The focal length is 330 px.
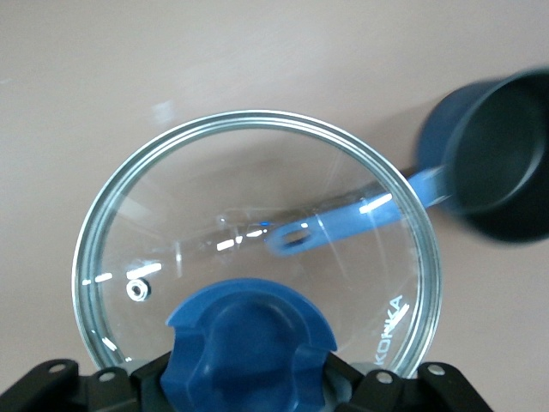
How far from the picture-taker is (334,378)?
11.9 centimetres

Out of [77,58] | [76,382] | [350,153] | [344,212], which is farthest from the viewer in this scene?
[77,58]

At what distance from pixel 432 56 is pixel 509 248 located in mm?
260

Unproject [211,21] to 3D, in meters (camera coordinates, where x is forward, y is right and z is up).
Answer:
(0.334, -0.067, 0.190)

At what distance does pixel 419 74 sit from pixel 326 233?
20.8cm

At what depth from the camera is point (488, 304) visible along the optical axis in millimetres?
443

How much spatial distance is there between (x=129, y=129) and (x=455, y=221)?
39.6 cm

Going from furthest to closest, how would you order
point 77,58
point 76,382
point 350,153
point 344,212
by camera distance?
point 77,58
point 344,212
point 350,153
point 76,382

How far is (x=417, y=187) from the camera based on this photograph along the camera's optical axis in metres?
0.312

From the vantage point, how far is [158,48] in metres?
0.339

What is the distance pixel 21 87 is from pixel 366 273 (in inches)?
16.64

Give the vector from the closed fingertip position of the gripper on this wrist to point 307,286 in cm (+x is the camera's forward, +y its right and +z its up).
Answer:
(21.9, 4.5, -2.6)

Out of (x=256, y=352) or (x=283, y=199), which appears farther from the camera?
(x=283, y=199)

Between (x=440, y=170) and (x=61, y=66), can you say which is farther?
(x=61, y=66)

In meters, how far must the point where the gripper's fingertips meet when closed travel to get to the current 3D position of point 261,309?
0.041

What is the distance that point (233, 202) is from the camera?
36.3 centimetres

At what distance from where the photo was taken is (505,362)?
471 mm

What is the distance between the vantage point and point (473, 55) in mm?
354

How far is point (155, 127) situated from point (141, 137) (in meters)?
0.020

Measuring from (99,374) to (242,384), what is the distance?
0.048 metres

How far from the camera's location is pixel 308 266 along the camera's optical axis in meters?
0.376

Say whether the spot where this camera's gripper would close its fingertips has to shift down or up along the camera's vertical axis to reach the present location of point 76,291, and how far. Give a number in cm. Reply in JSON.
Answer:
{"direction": "up", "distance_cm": 2.2}

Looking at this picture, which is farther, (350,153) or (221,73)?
(221,73)

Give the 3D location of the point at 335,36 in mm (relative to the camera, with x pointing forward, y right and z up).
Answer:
(344, 61, 180)

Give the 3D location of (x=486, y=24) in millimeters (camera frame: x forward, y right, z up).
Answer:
(346, 220, 195)

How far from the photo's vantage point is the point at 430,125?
0.351m

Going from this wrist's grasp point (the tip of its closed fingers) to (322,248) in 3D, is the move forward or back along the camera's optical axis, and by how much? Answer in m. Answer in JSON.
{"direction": "forward", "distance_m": 0.207}
